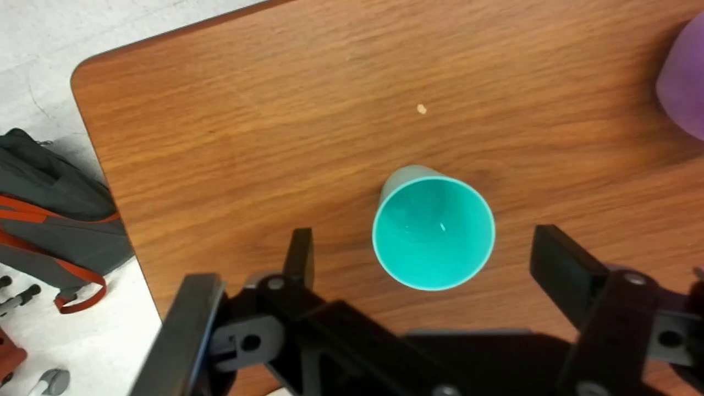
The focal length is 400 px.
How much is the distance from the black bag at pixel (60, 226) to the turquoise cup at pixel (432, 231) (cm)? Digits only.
95.9

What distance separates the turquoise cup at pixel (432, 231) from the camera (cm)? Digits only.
23.4

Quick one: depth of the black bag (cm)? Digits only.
89.5

